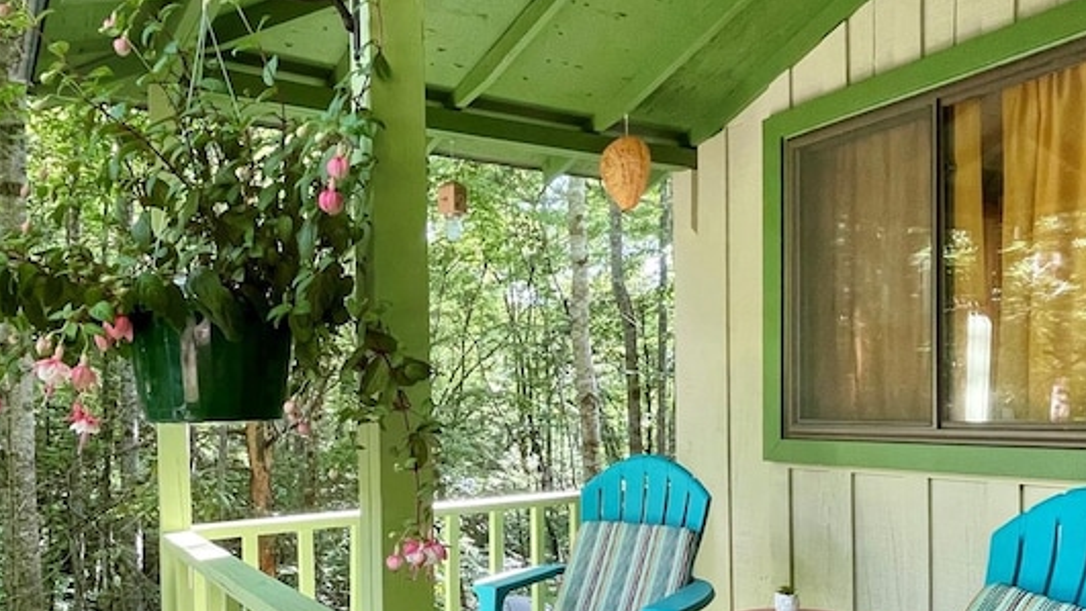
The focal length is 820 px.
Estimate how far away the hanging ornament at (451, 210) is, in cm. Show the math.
Opposite edges: (452, 180), (452, 241)
True size ≈ 24.5 cm
Apparent size = 241 - 180 = 61 px
Distance from the camera = focal length * true size / apparent size = 820 * 24.5 / 61 = 329.3 cm
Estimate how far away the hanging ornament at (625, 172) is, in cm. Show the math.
Opposite edges: (626, 133), (626, 212)
True size ≈ 33.9 cm
Apparent size = 212 - 133 = 79 px
Distance from the camera = focal length * true size / apparent size = 820 * 33.9 / 79 = 351.9 cm
